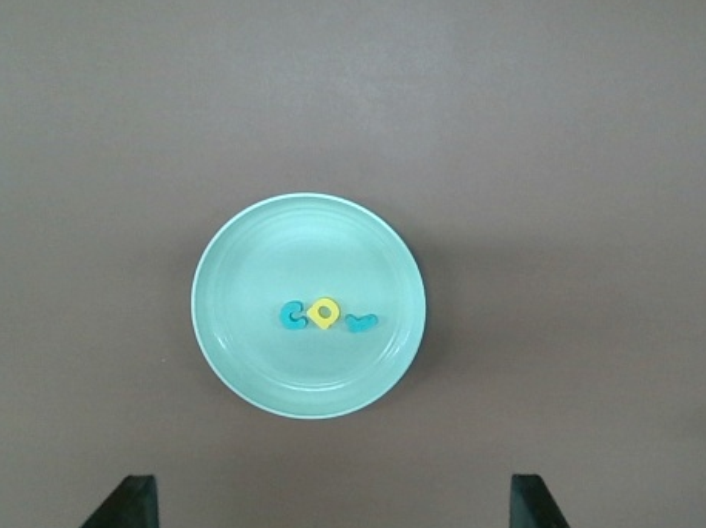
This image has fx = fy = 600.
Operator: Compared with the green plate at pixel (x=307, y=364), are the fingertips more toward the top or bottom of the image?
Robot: Bottom.
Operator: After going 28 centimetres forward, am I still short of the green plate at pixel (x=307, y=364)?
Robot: Yep.
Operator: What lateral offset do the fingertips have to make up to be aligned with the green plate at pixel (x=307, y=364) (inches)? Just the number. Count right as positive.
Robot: -2
